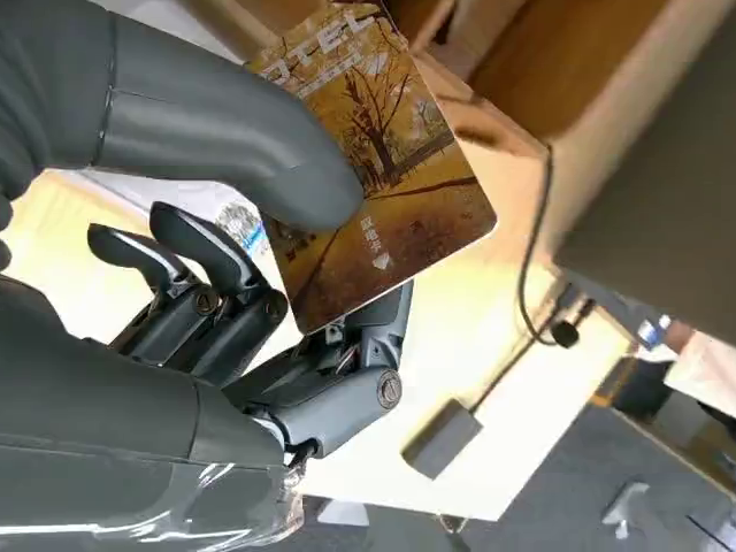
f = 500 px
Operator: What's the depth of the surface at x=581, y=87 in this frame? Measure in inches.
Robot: 6.9 in.
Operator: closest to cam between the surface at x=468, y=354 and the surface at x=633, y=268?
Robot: The surface at x=633, y=268.
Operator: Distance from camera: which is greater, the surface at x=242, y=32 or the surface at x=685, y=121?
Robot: The surface at x=685, y=121.
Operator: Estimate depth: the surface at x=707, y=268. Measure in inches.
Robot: 11.9 in.
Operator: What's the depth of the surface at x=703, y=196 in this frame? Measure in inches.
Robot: 13.0 in.
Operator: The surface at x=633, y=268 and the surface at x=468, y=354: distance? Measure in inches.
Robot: 5.7 in.
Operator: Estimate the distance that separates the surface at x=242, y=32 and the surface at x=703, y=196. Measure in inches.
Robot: 11.9 in.
